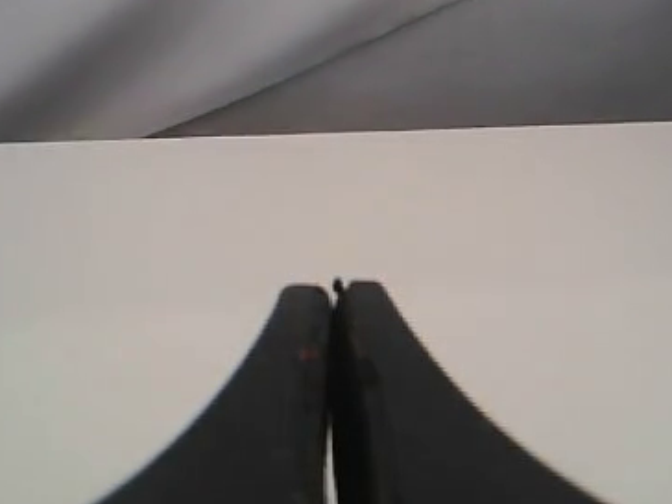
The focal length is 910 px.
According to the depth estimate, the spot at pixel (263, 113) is 102.0cm from the camera.
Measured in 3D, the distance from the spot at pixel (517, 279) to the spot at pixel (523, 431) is 13.4cm.
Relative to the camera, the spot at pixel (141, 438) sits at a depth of 42.8cm.
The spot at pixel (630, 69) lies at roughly 107.9cm from the camera.
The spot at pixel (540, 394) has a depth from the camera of 46.0cm.
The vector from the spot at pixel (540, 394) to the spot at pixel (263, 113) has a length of 63.1cm.
